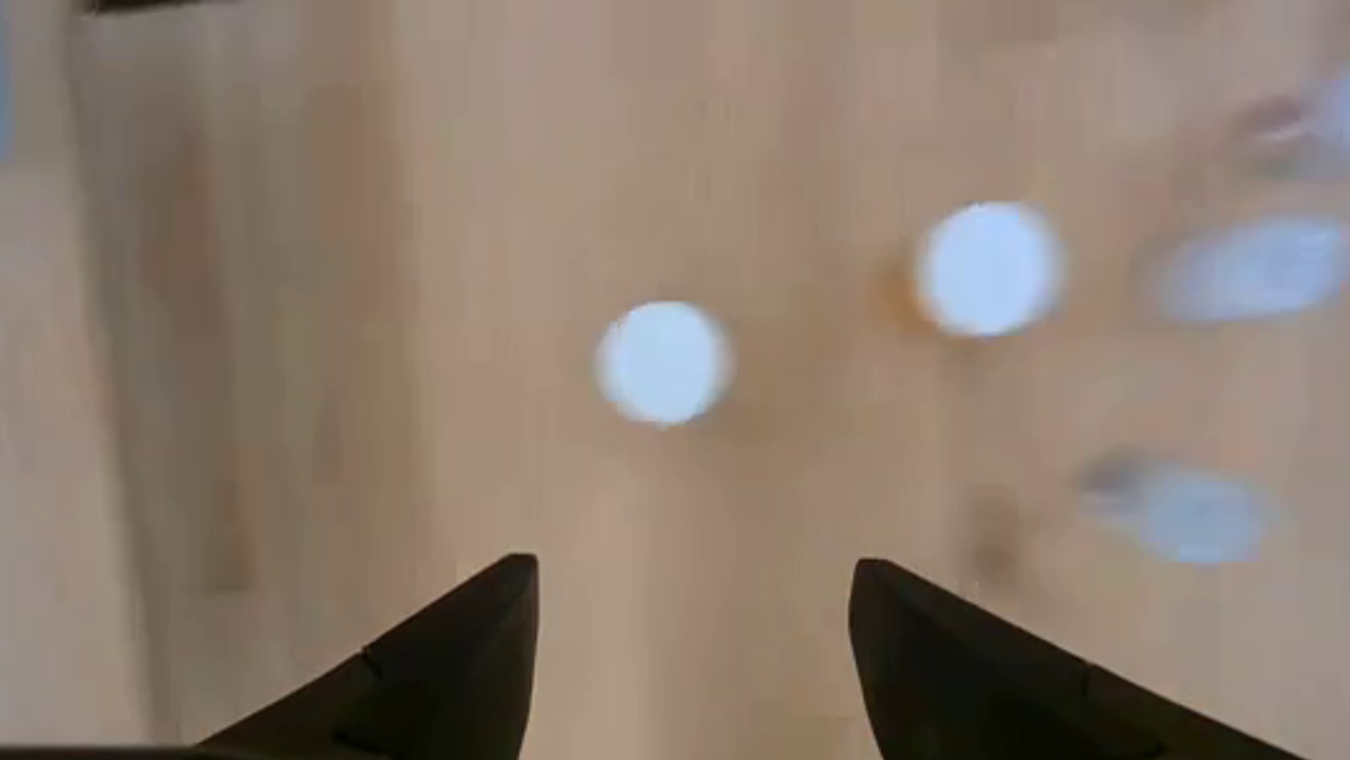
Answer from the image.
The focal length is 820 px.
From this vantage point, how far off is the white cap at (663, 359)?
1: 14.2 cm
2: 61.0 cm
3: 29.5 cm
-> 3
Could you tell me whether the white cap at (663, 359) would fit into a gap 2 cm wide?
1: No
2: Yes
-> 1
